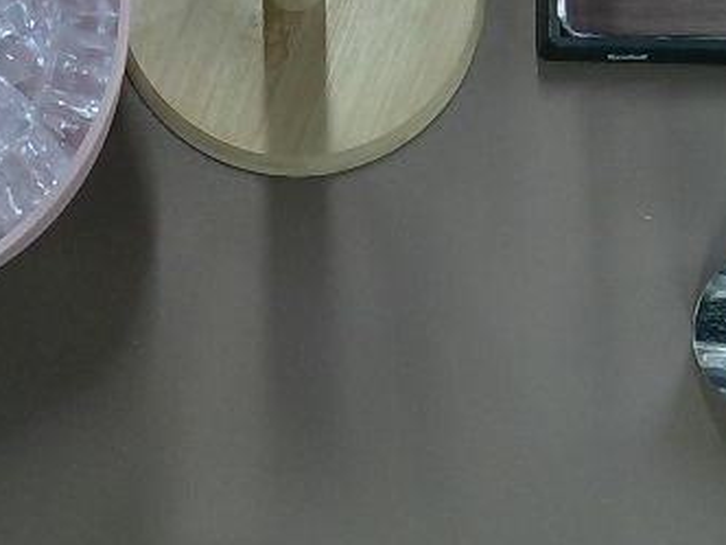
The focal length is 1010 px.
### How far does the camera sit from the wooden stand at (300, 60)? (Unit: metres) Tell me briefly.
Maybe 0.407 m.

### depth of point (44, 406)
(Unit: metres) Tell me briefly.
0.386 m.

### Quick check: how far is point (103, 27) from the wooden stand at (300, 60)? (Unit: metres) Tell me briefly.
About 0.098 m, straight-line.

### Which one's nearer, point (403, 530) or point (103, 27)? Tell me briefly.
Point (103, 27), I think.

### I want the one farther from the camera, point (337, 66) or point (64, 143). Tell me briefly.
Point (337, 66), I'd say.

### Please tell me the depth of point (525, 357) as seen from the camera. (Unit: metres) Answer in a sentence.
It's roughly 0.409 m from the lens.

